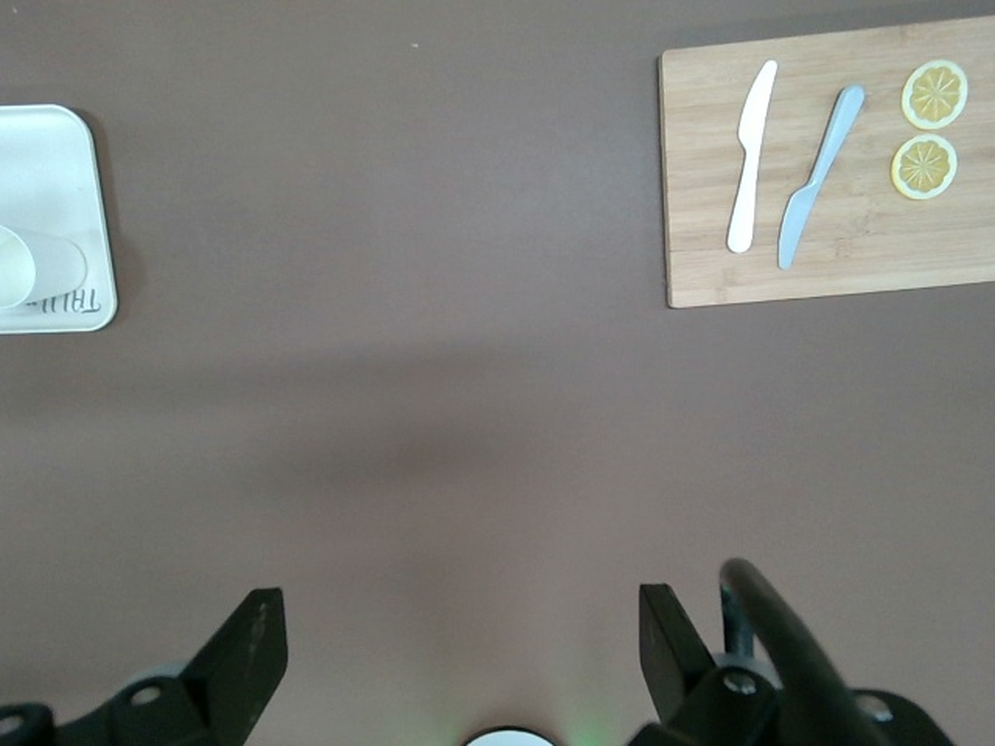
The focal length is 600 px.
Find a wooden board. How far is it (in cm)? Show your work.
Position in the image: (872, 240)
Edges: (821, 35), (841, 292)
Size in the image = √((841 − 821)² + (292 − 35)²) = 258 px
Physical size ≈ 23.9 cm
Distance from the camera = focal length × physical size / size in the image = 600 × 23.9 / 258 = 55.6 cm
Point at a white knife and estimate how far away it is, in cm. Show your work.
Position in the image: (757, 100)
Edges: (735, 252), (762, 68)
Size in the image = √((762 − 735)² + (252 − 68)²) = 186 px
Physical size ≈ 16.9 cm
Distance from the camera = focal length × physical size / size in the image = 600 × 16.9 / 186 = 54.5 cm
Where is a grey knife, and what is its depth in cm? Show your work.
Position in the image: (851, 97)
Edges: (777, 260), (855, 85)
Size in the image = √((855 − 777)² + (260 − 85)²) = 192 px
Physical size ≈ 17.0 cm
Distance from the camera = focal length × physical size / size in the image = 600 × 17.0 / 192 = 53.1 cm
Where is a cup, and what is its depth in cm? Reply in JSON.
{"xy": [42, 264], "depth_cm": 54.7}
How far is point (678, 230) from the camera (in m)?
0.58
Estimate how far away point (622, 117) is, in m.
0.57
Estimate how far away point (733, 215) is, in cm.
57.6
